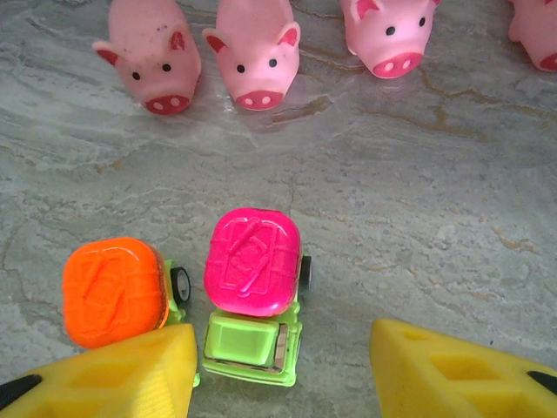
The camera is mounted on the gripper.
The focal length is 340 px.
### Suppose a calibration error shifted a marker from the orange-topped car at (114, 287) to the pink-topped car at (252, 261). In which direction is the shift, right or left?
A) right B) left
A)

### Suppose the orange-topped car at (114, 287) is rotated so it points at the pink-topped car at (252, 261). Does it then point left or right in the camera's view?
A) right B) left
A)

